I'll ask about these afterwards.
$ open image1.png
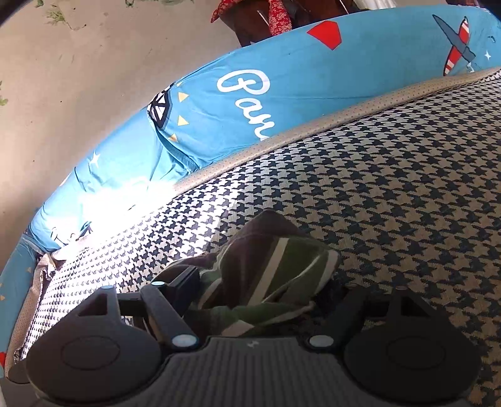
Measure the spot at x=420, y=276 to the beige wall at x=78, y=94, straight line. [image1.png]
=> 120.9 cm.
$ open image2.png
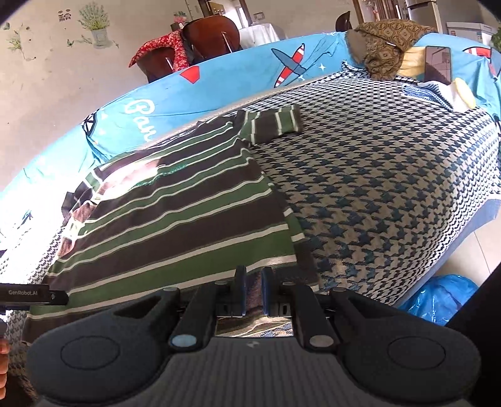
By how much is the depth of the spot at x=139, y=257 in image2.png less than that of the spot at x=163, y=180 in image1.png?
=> 18.7 cm.
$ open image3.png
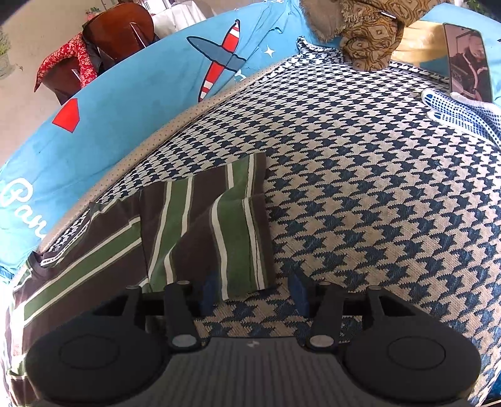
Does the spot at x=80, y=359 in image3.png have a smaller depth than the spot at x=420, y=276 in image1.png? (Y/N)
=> Y.
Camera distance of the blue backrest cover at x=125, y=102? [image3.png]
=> 33.0 cm.
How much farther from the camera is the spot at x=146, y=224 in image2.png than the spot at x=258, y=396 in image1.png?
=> 24.7 cm.
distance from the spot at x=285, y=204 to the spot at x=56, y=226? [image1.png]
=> 67.9 cm.
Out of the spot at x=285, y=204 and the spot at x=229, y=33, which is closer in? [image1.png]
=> The spot at x=285, y=204.
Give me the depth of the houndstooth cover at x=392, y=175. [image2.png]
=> 23.3 cm.
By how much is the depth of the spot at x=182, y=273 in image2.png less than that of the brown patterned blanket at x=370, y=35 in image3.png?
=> 5.9 cm.
